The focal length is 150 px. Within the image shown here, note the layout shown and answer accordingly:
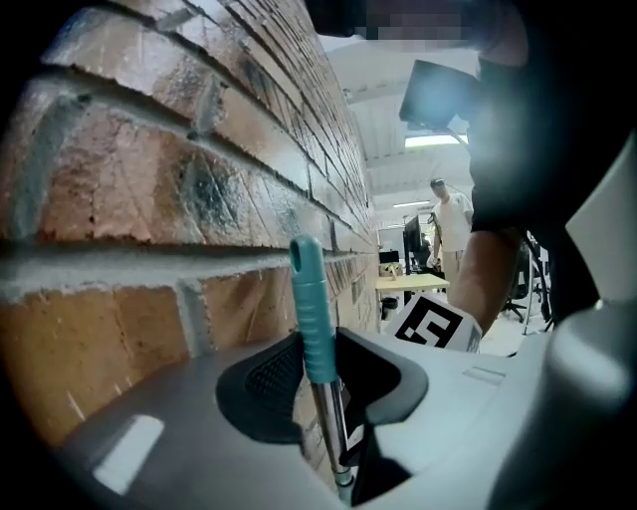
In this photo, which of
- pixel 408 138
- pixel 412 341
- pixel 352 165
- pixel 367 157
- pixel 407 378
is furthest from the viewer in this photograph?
pixel 367 157

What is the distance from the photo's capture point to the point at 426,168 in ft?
9.145

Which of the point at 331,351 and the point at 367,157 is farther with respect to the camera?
the point at 367,157

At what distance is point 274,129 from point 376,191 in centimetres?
461.5

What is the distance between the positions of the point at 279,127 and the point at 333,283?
193 millimetres

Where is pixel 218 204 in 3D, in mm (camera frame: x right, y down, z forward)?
(-48, -24, 62)

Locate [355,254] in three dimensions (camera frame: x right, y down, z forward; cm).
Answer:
(10.3, 0.0, 39.7)

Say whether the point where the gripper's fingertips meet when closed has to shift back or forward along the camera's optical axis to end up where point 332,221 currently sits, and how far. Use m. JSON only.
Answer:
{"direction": "forward", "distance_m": 0.120}

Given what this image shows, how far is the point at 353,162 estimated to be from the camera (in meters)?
0.650

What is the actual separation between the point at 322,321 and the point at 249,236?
0.067 m

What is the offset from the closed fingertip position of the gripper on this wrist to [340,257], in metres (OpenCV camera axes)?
(0.031, -0.048, 0.142)

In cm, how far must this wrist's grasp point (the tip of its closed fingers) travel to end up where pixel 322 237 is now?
10.6

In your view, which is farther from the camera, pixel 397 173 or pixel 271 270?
pixel 397 173

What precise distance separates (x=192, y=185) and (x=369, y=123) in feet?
8.733

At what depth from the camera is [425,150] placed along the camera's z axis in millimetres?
2225

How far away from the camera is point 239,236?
7.4 centimetres

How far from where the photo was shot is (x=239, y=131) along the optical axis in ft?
0.234

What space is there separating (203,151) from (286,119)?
11.5 centimetres

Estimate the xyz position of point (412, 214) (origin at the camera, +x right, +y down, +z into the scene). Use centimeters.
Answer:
(308.7, -129.7, 432.2)

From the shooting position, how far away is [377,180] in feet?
11.604

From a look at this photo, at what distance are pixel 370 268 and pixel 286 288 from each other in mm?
770

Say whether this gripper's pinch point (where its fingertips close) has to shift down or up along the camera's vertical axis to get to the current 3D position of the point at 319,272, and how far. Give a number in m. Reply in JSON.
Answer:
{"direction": "up", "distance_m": 0.042}

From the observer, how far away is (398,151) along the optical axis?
2.350 m

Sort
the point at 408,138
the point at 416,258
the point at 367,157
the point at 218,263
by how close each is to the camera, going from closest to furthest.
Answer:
1. the point at 218,263
2. the point at 408,138
3. the point at 367,157
4. the point at 416,258

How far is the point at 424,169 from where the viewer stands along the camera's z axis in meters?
2.851

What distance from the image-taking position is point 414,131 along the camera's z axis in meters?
1.772

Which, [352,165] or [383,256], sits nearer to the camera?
[352,165]
